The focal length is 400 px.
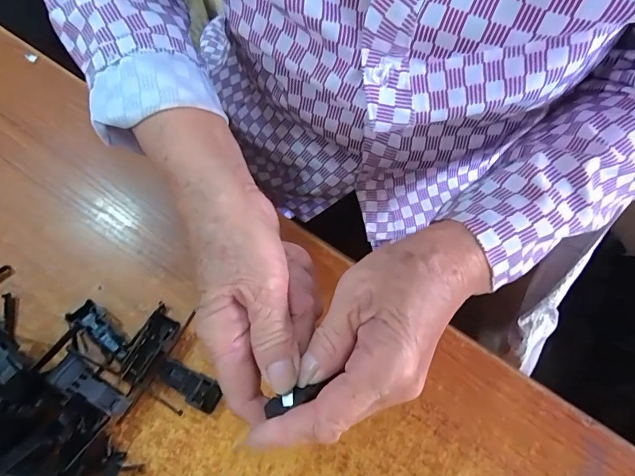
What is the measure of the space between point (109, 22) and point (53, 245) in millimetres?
173

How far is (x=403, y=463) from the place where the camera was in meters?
0.271

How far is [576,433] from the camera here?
27.7 cm

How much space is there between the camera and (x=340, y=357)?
20.8 centimetres

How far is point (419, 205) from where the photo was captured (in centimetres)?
37.8

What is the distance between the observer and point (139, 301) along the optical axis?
30.3cm

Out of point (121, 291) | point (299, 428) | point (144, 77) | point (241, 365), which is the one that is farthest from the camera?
point (121, 291)

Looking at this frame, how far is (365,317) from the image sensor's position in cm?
20.7

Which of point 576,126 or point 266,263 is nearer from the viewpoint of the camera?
point 266,263

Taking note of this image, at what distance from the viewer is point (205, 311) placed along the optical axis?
0.207m

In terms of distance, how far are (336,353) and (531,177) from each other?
15.1cm

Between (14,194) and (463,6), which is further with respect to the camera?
(14,194)

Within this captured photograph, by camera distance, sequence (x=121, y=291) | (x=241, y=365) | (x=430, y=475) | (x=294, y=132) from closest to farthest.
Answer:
(x=241, y=365)
(x=430, y=475)
(x=121, y=291)
(x=294, y=132)

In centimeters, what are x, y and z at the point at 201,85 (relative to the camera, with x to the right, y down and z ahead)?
(-7.3, -9.6, 25.5)

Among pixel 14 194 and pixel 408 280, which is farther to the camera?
pixel 14 194

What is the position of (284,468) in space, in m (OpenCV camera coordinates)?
(-0.022, 0.154, 0.270)

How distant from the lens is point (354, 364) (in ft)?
0.629

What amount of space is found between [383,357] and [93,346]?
0.711 ft

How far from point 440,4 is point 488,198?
0.356 feet

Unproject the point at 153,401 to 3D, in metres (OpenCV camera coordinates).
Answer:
(-0.114, 0.114, 0.282)

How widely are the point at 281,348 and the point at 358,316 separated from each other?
0.043 m

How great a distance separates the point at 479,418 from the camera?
11.06 inches
